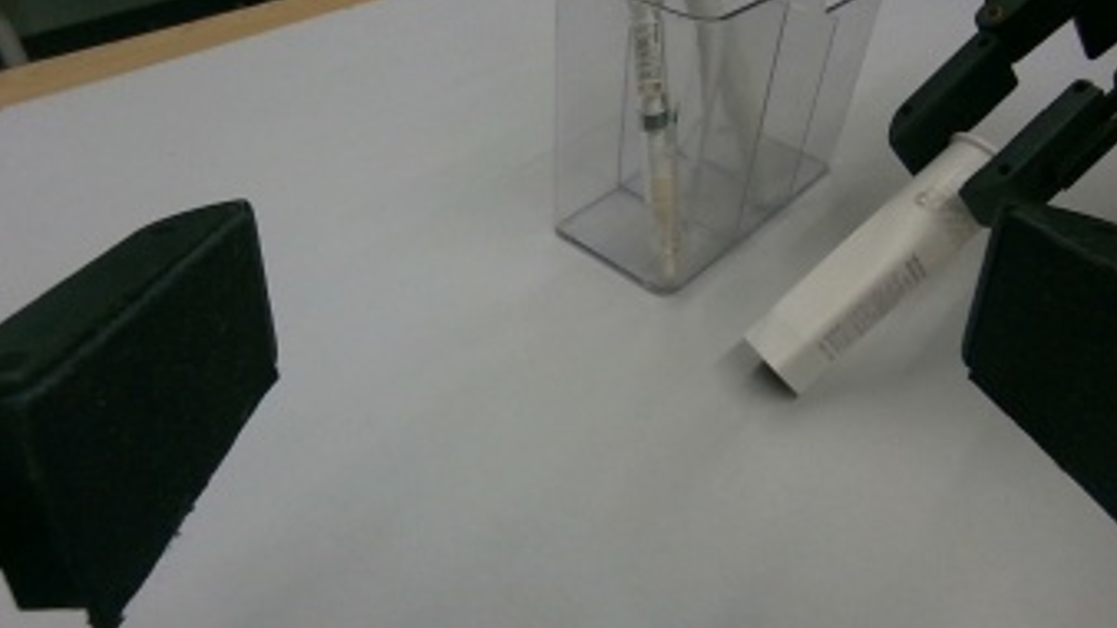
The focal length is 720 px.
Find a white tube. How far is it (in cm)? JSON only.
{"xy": [920, 226], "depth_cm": 21.2}
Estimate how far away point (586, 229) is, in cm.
27.1
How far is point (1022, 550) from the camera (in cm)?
18.6
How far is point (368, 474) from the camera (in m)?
0.20
